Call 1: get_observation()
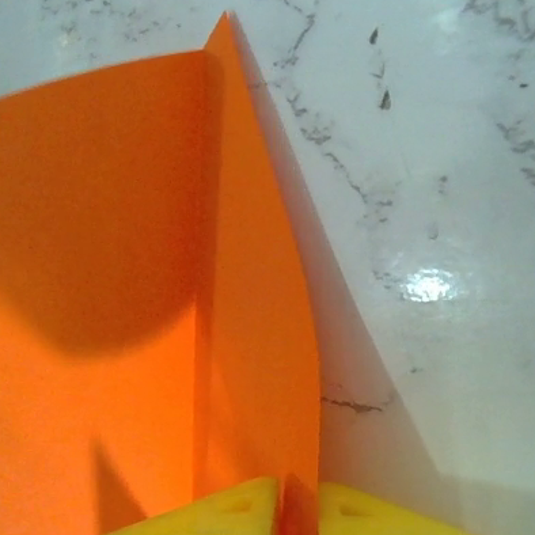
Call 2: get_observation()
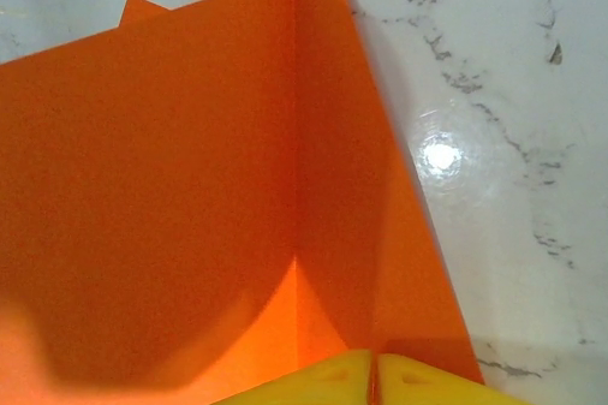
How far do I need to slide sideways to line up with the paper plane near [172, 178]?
Left: 3.5cm.

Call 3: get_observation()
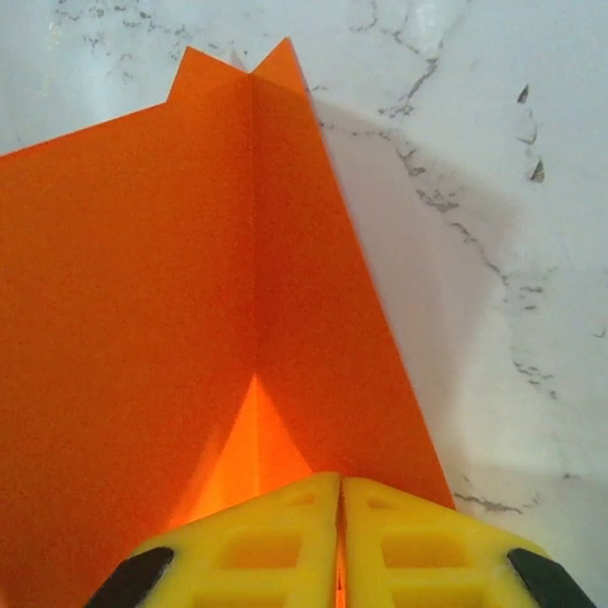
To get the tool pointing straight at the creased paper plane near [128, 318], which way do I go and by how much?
Left: 3.4cm; up: 3.7cm.

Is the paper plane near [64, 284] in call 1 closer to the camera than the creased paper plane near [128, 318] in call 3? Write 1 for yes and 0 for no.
0

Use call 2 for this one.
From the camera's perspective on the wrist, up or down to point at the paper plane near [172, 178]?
Up.

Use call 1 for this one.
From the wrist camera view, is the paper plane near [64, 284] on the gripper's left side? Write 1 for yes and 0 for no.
1

